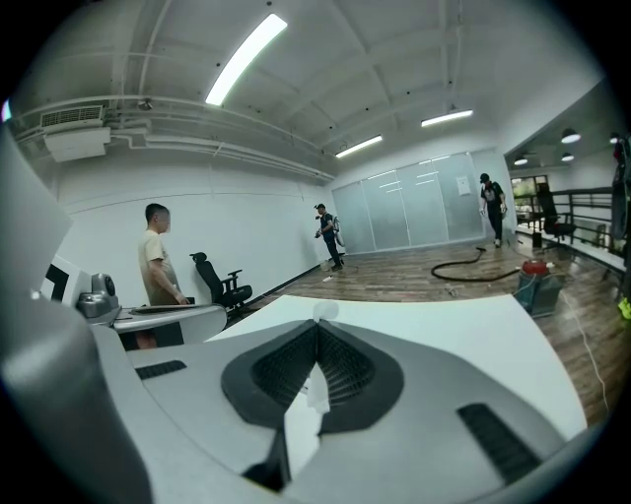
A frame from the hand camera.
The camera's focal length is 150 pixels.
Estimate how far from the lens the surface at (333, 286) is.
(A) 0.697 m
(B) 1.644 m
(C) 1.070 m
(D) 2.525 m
(D) 2.525 m

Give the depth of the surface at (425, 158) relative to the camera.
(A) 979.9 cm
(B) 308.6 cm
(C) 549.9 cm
(B) 308.6 cm

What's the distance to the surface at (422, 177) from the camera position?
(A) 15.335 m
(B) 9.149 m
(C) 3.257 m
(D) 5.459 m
(C) 3.257 m

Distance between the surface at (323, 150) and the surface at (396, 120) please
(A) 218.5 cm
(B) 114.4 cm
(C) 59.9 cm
(A) 218.5 cm

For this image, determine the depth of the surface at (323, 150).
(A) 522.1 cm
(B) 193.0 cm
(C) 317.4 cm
(C) 317.4 cm

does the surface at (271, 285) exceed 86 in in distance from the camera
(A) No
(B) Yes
(B) Yes

